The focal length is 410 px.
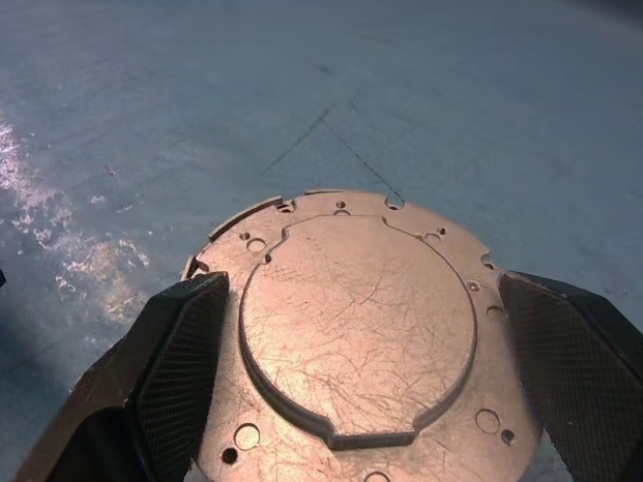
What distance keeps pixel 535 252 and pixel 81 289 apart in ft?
0.60

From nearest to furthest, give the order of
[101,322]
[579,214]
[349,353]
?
[349,353]
[101,322]
[579,214]

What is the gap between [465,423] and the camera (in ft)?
0.28

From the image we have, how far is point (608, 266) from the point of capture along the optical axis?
0.17 metres

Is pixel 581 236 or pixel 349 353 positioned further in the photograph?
pixel 581 236

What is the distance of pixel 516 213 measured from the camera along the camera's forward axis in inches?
7.48

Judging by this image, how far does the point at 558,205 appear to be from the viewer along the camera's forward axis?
0.640ft

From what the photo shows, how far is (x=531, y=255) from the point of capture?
17.4 centimetres

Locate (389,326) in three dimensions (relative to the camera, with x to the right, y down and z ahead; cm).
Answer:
(1.6, 2.0, 9.3)

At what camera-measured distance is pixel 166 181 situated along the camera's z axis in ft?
0.61

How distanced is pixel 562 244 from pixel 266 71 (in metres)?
0.19

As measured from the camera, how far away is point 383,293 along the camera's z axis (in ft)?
0.33

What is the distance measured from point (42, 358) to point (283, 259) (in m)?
0.09

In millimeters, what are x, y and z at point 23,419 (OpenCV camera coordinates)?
(-88, 53, 118)

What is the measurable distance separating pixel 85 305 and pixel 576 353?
5.76 inches

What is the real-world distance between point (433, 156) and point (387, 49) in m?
0.11

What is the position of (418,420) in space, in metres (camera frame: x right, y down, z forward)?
(0.019, 0.036, 0.081)

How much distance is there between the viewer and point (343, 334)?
0.09m

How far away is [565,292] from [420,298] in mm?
31

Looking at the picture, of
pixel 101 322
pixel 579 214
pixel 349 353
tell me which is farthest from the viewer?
pixel 579 214

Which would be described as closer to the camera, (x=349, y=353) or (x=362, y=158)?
(x=349, y=353)

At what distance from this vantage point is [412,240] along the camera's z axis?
0.11 m
